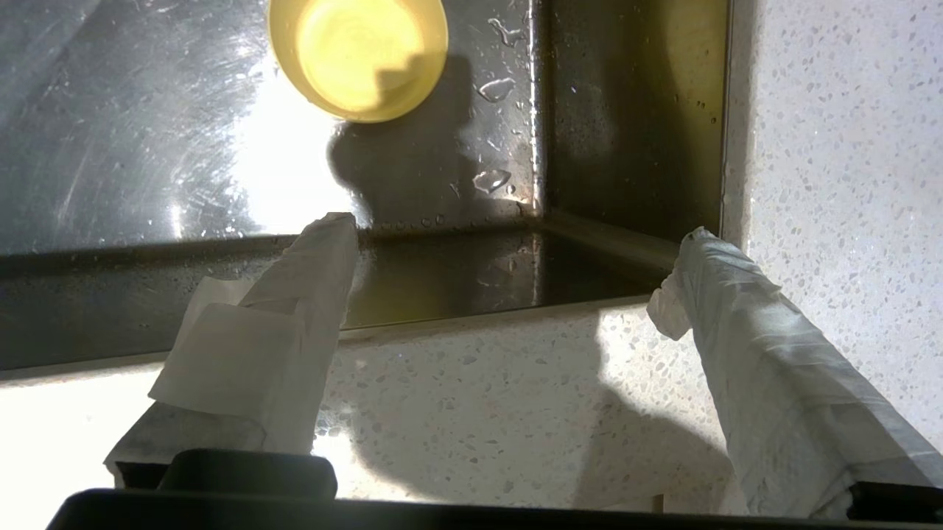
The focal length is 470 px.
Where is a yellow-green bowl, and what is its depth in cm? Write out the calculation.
Location: (357, 54)
Edges: (277, 61), (445, 61)
Size in pixels = 445 - 277 = 168 px
Actual size ~ 12.5 cm
Distance from the camera = focal length * actual size / size in pixels = 470 * 12.5 / 168 = 35.0 cm
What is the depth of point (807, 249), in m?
0.229
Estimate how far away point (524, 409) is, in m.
0.209
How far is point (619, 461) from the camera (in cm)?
22.5
